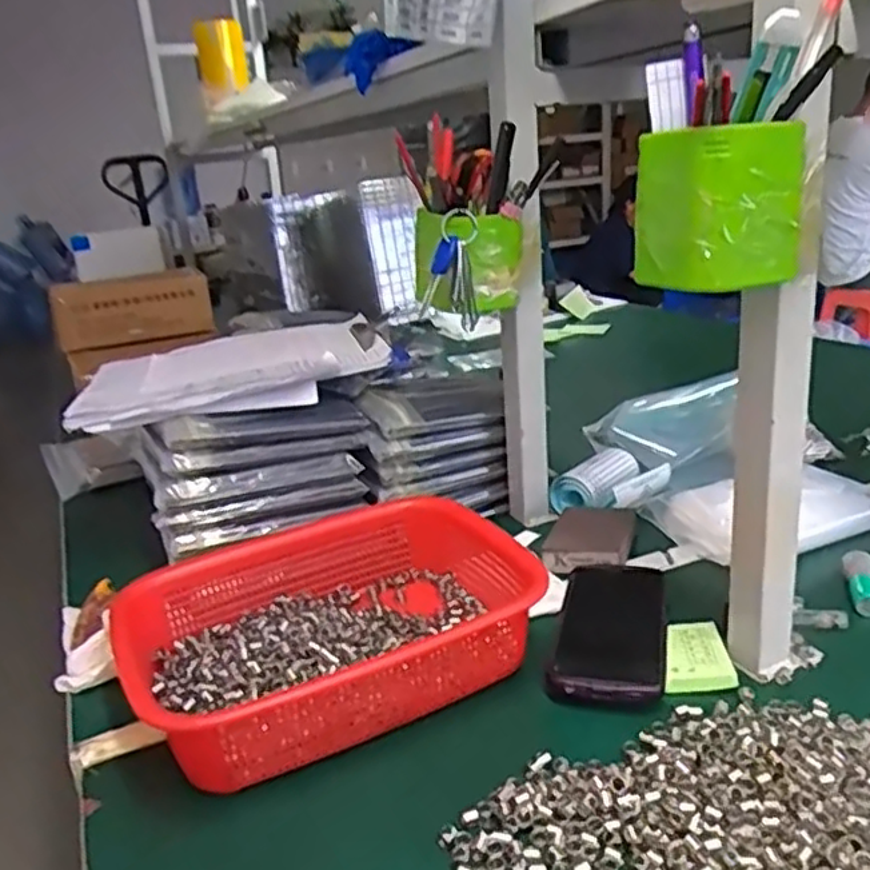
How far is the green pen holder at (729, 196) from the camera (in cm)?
42.9
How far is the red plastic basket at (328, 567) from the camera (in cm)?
59.6
